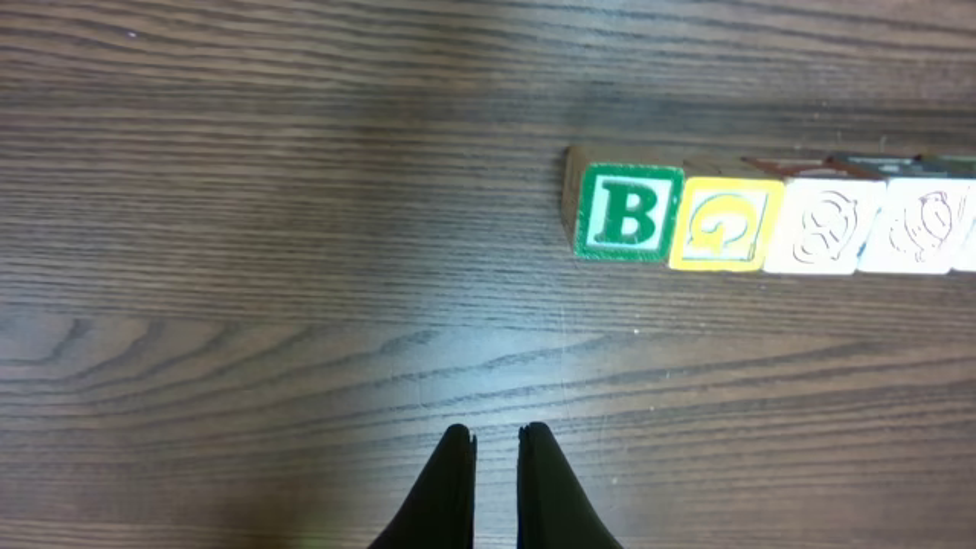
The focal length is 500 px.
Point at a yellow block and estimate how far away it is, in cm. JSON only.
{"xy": [729, 205], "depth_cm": 14.6}
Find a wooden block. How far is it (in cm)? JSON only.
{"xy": [621, 188], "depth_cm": 14.4}
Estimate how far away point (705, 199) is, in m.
0.146
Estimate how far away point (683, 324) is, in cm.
19.8
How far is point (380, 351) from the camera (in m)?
0.205
